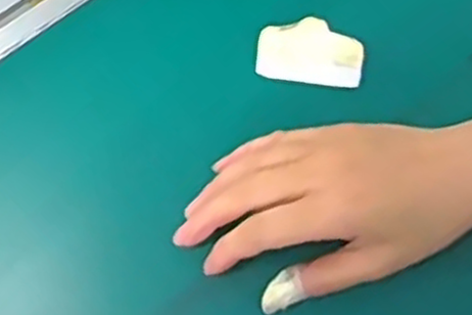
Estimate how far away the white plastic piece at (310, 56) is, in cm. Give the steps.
Edges: (256, 43), (364, 57)
Physical size ≈ 6.0 cm
Size in pixels = sqrt((364 - 256)^2 + (57 - 43)^2) = 109 px
Focal length ≈ 770 px
Depth = focal length * physical size / size in pixels = 770 * 6.0 / 109 = 42.4 cm
